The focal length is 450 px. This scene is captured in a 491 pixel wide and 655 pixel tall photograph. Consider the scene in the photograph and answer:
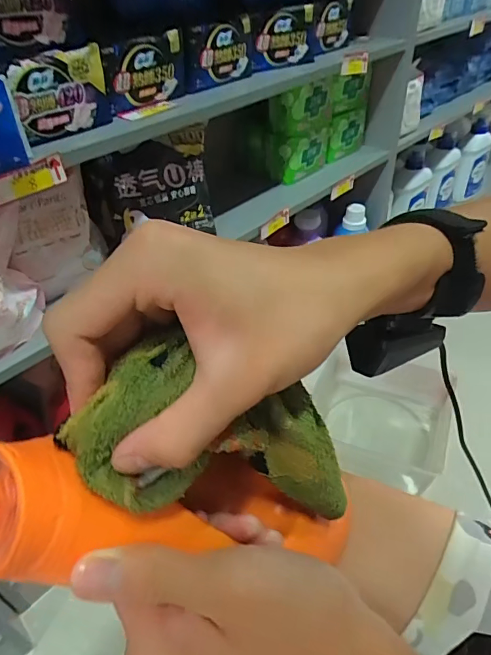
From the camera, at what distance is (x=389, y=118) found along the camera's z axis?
1.15 metres

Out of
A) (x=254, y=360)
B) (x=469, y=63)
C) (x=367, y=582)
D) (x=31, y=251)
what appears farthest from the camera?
(x=469, y=63)

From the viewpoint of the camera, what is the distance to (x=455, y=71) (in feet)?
4.53

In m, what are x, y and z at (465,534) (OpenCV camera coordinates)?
(0.196, 0.185, 0.403)

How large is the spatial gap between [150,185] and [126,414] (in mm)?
605

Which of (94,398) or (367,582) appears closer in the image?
(94,398)

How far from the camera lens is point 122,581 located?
181mm

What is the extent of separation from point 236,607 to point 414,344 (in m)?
0.19

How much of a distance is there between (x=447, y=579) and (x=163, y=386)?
1.114 ft

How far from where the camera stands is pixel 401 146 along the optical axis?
1.18 metres

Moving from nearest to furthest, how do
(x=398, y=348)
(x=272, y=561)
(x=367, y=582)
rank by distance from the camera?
(x=272, y=561) < (x=398, y=348) < (x=367, y=582)

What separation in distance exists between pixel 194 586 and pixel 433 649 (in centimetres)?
30.6

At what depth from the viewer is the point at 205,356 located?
178mm

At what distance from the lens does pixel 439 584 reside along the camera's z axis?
0.38 m

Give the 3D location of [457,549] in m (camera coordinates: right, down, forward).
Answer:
(0.185, 0.193, 0.394)

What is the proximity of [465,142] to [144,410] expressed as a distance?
1779 mm

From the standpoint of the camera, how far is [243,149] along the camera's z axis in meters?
1.01

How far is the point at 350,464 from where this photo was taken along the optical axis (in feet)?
3.10

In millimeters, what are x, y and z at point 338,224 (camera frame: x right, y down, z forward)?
(246, -273, 1196)

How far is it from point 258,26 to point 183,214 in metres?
0.33

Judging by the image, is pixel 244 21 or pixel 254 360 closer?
pixel 254 360

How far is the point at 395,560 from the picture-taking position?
39.1 centimetres
